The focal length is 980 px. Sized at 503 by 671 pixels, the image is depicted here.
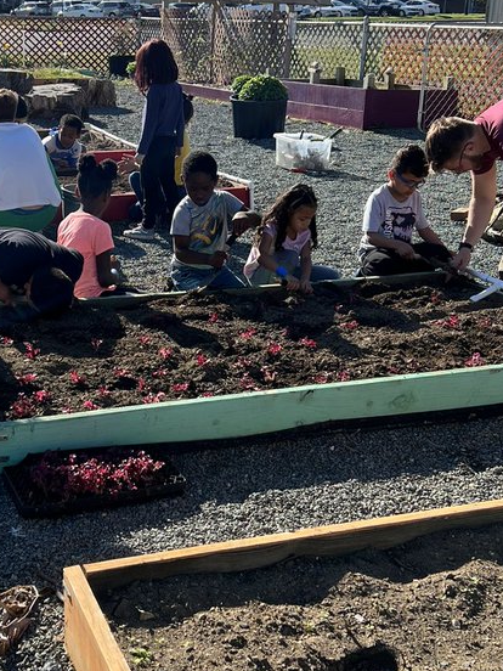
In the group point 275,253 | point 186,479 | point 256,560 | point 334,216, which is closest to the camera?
point 256,560

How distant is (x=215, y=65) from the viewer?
1955 cm

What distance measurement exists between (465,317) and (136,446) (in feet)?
7.68

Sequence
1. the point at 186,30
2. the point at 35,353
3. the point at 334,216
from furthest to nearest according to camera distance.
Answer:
the point at 186,30, the point at 334,216, the point at 35,353

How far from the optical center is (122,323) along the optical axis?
17.8 feet

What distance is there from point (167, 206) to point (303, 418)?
4.12 m

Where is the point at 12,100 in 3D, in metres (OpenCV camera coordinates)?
(-1.54, -1.52, 6.15)

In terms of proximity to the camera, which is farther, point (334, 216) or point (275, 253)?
point (334, 216)

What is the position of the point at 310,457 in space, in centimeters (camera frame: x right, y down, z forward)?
(26, 54, 443)

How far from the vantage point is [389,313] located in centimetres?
586

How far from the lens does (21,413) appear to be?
4207 mm

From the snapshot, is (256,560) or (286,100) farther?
(286,100)

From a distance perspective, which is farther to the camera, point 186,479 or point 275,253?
point 275,253

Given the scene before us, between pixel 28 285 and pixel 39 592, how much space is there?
2.33 m

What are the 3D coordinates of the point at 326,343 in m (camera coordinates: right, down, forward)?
(0.39, 0.04, 5.31)

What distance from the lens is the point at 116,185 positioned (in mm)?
9033

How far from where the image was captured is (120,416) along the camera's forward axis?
4.21m

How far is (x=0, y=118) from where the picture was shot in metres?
6.15

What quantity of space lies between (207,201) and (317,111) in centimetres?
1061

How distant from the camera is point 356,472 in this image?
435cm

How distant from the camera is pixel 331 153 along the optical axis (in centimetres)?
1193

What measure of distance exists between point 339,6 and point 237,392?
193 ft

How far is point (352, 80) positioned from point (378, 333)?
1258 cm
